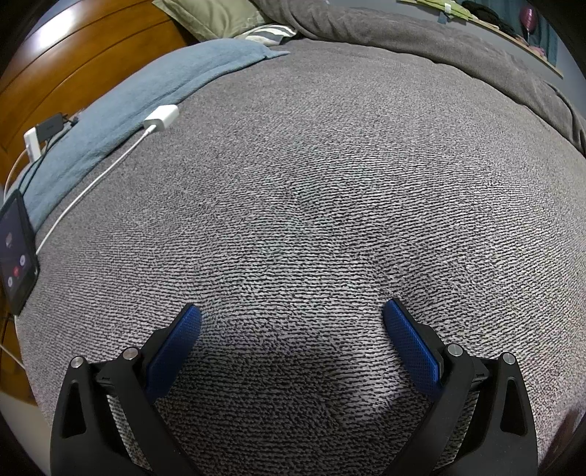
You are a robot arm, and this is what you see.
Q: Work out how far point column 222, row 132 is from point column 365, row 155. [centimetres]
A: 13.8
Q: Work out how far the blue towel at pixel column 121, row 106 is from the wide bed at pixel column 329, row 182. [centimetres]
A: 35.5
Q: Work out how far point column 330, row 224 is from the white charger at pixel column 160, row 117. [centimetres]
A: 28.4
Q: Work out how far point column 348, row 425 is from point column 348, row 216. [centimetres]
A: 10.3
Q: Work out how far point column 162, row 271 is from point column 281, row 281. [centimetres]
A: 7.3
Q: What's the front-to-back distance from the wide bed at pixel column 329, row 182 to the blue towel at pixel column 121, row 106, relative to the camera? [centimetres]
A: 9.3
